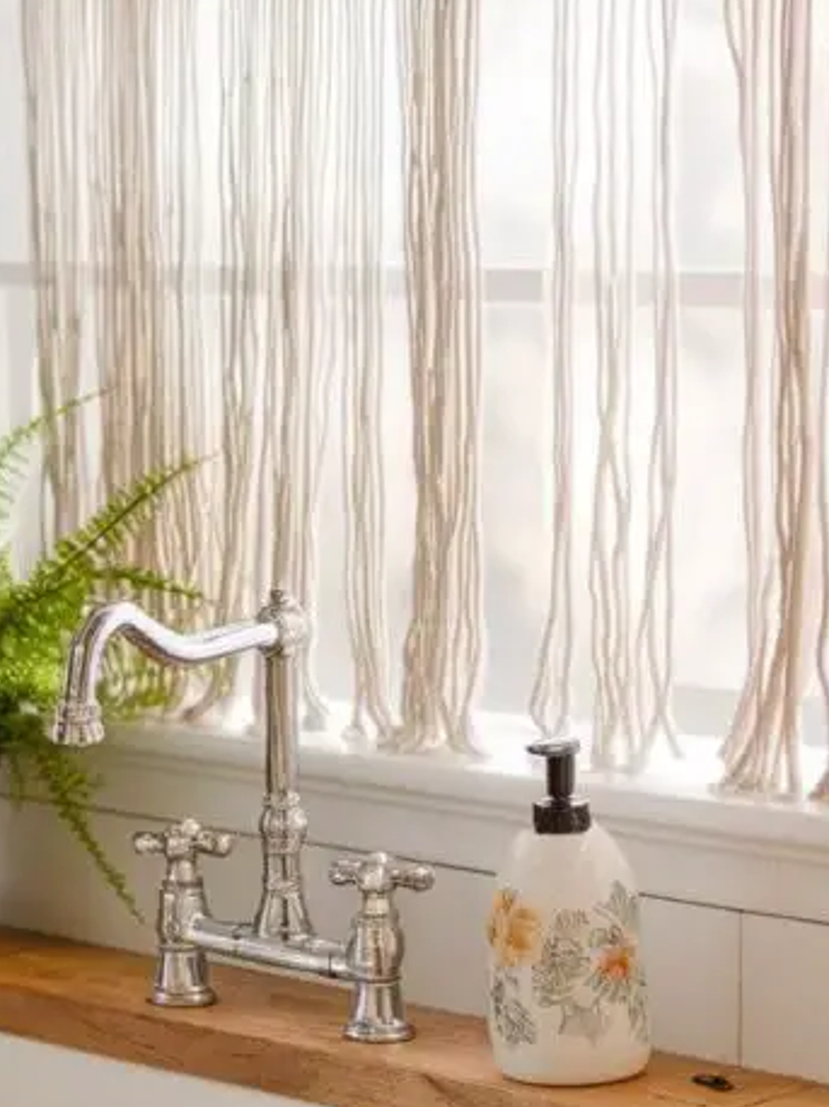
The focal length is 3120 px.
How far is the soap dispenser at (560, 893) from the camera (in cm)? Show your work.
Edge pixels: (551, 739), (575, 1089)
True span: about 22.3 cm
Span in pixels = sqrt((575 - 551)^2 + (1089 - 739)^2) = 351 px
Depth = focal length * true span / span in pixels = 3120 * 22.3 / 351 = 198.2 cm
